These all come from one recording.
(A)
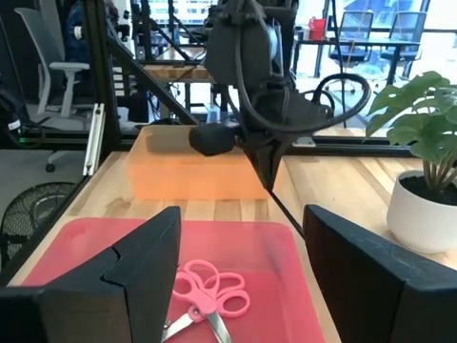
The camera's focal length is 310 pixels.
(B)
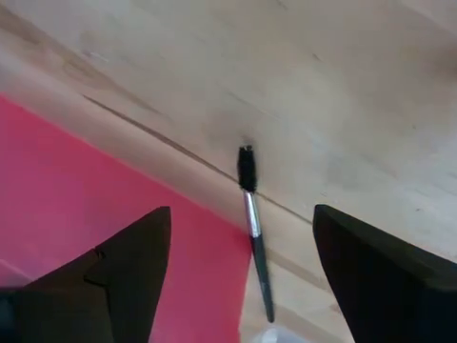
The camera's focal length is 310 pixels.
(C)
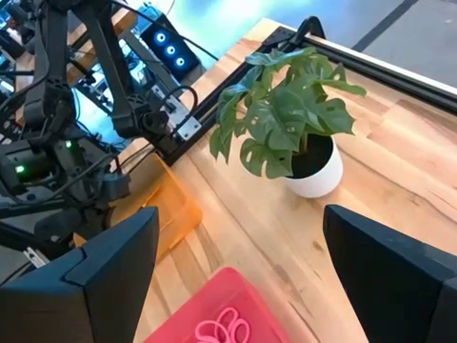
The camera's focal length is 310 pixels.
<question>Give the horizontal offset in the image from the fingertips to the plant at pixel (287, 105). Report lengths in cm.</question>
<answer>6.4cm to the right</answer>
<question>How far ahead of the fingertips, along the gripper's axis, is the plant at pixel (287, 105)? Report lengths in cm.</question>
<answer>24.4cm</answer>
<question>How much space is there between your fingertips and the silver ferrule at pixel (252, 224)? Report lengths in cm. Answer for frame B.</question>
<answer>4.7cm</answer>
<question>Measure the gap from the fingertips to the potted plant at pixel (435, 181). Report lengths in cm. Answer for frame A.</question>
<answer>38.1cm</answer>
